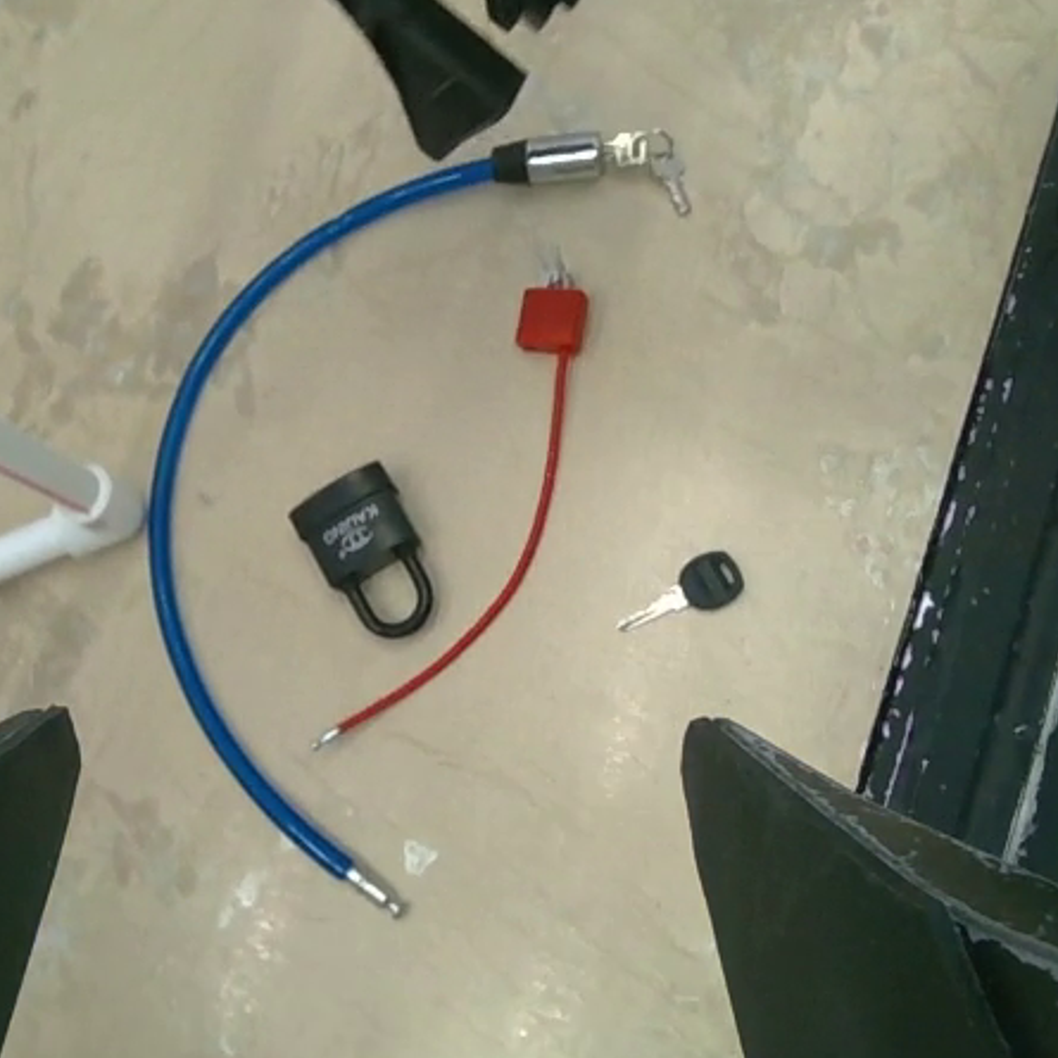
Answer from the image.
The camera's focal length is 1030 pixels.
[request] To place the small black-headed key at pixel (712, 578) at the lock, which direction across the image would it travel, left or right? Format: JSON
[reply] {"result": "left"}
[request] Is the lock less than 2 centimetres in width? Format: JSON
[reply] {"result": false}
